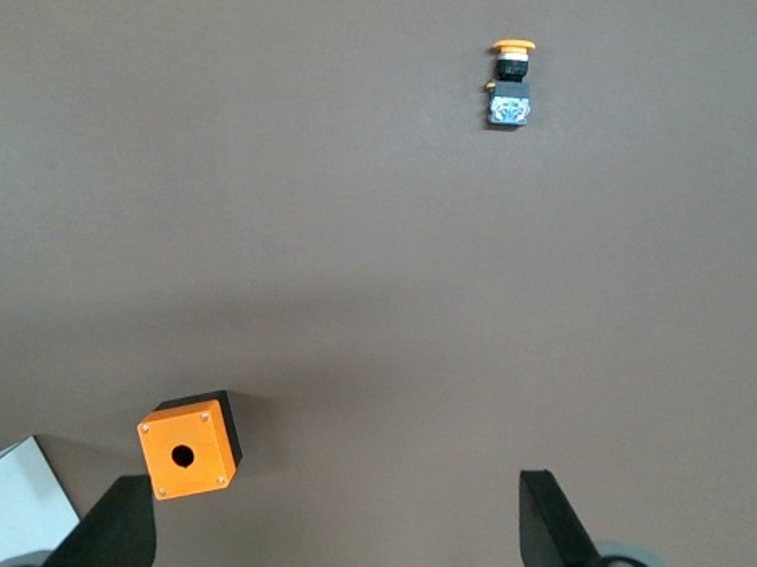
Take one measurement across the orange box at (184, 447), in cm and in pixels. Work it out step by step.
True span ≈ 8.7 cm
Endpoints: (143, 457), (236, 435)
Span in the image = sqrt((236 - 143)^2 + (457 - 435)^2) = 96 px
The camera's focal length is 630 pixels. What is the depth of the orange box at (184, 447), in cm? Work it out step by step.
Distance = focal length * true span / span in the image = 630 * 8.7 / 96 = 57.1 cm
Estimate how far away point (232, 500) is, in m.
0.656
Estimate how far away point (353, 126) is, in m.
0.611
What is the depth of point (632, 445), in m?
0.642
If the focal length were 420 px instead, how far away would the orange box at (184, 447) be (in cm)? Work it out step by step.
Distance = focal length * true span / span in the image = 420 * 8.7 / 96 = 38.1 cm
